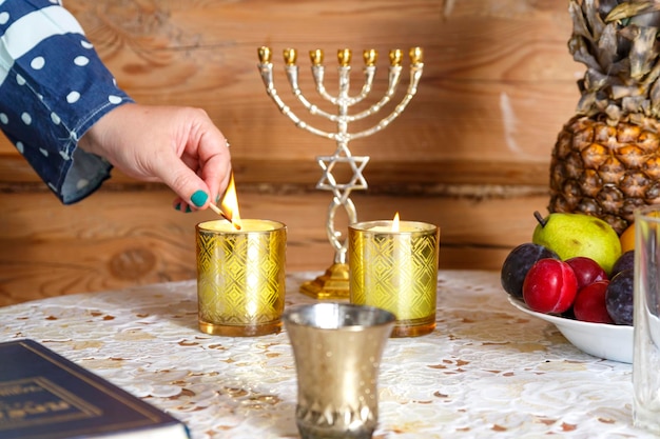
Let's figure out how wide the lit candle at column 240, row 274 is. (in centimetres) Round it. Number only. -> 8
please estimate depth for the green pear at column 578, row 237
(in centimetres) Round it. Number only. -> 136
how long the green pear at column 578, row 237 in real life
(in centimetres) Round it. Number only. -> 8
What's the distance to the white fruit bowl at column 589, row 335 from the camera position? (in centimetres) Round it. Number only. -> 120
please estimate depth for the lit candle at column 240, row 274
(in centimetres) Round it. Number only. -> 127
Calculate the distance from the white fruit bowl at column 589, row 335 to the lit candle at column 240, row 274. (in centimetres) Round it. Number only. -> 32
